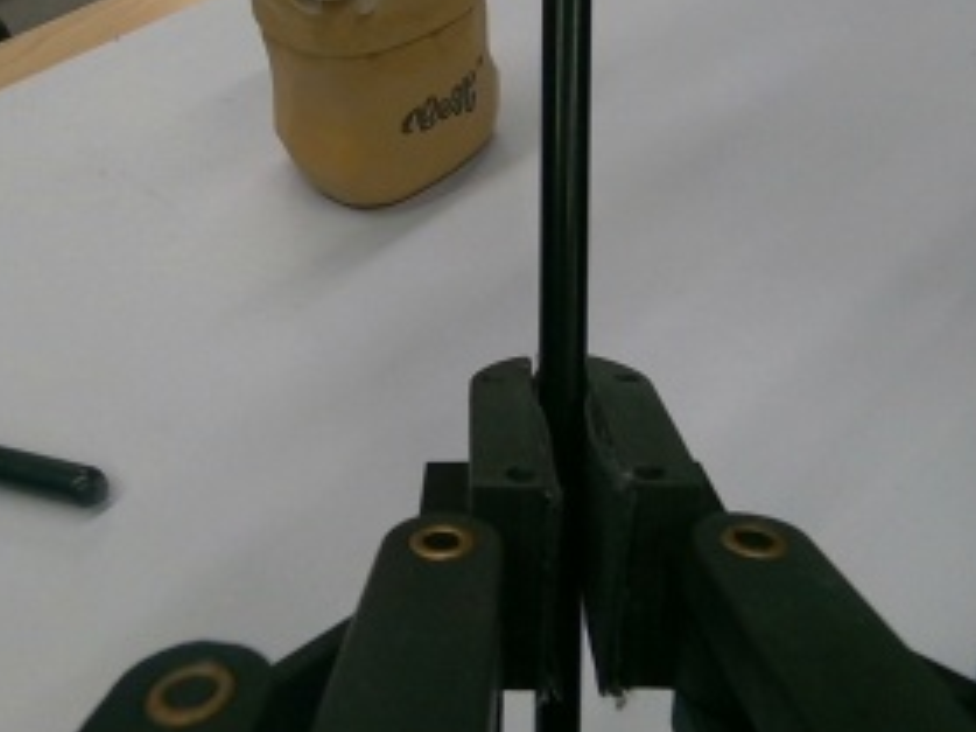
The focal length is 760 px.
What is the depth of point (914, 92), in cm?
29.6
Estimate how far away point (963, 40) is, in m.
0.313
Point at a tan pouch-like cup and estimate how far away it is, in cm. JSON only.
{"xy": [386, 71], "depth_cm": 24.1}
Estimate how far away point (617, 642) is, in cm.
7.8
